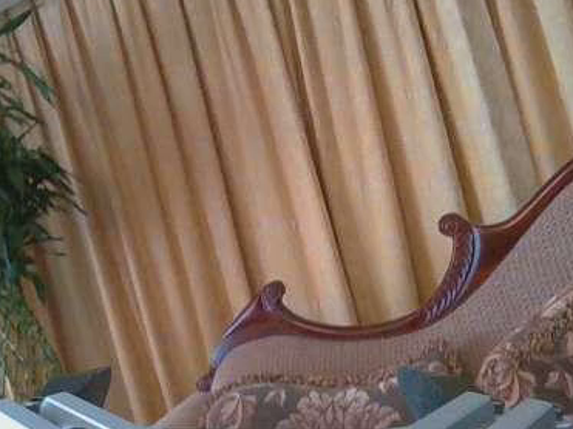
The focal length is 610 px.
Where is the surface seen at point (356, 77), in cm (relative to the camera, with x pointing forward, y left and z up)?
(224.4, -24.7, 49.4)

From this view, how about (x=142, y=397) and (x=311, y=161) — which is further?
(x=142, y=397)

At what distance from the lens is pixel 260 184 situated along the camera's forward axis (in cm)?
242.0

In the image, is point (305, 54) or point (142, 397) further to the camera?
point (142, 397)

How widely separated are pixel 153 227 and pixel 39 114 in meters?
0.77

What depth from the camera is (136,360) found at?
2.67 metres

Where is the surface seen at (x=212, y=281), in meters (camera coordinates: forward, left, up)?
(2.533, 0.314, -0.284)

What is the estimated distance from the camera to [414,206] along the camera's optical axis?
2.23 m

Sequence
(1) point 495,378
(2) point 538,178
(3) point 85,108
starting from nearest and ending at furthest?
(1) point 495,378
(2) point 538,178
(3) point 85,108

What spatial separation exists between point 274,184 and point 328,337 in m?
0.79

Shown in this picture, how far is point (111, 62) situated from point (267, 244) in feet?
3.41

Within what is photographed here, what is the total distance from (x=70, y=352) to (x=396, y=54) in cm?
195.9

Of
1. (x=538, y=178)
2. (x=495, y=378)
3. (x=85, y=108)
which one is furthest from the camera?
(x=85, y=108)

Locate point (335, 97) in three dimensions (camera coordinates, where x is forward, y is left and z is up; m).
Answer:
(2.291, -0.179, 0.431)

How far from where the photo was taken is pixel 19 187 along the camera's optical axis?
198.4cm

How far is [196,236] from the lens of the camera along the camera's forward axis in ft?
8.30

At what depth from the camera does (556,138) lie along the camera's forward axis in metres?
2.07

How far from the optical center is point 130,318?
2.68m

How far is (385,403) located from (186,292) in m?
1.28

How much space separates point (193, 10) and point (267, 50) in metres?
0.37

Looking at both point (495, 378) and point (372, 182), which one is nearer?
point (495, 378)

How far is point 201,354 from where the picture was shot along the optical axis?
258.7 centimetres

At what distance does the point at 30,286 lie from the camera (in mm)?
2206
